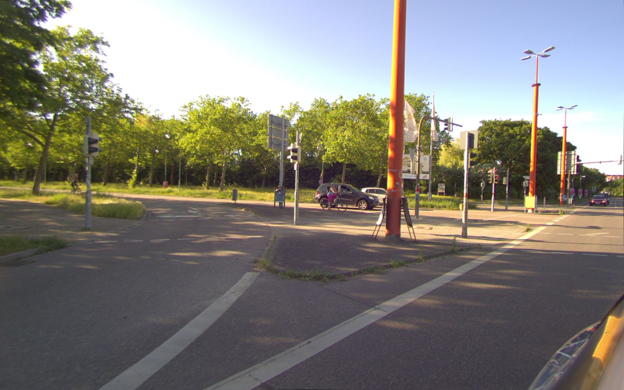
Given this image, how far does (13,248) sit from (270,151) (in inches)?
1645

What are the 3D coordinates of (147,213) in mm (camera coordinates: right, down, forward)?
(-7598, 1001, 15252)

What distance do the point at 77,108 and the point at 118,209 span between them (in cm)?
1039

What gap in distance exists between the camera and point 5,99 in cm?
1143

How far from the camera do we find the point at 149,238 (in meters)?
8.98

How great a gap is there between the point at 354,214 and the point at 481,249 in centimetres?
906

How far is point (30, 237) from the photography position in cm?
781

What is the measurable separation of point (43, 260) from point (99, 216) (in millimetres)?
8071

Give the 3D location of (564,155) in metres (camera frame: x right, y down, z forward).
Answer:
(34.10, -4.60, 42.84)

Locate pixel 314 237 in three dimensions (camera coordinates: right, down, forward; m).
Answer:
(0.20, 1.26, 9.09)

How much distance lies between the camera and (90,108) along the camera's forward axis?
21121 mm

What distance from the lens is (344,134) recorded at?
30875mm

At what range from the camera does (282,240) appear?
27.8 ft

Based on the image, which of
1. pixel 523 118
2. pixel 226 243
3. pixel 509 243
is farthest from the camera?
pixel 523 118

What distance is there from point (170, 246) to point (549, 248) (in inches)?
398

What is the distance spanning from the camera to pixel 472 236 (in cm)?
1088

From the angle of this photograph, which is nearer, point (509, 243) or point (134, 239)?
point (134, 239)

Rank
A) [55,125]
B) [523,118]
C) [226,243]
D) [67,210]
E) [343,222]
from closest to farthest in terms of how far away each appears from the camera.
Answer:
[226,243] < [343,222] < [67,210] < [55,125] < [523,118]

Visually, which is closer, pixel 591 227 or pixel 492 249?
pixel 492 249

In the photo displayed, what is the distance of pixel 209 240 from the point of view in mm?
8721

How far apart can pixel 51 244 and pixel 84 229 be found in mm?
2773

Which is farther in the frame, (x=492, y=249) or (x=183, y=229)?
(x=183, y=229)

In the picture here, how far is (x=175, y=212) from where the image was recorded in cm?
1572
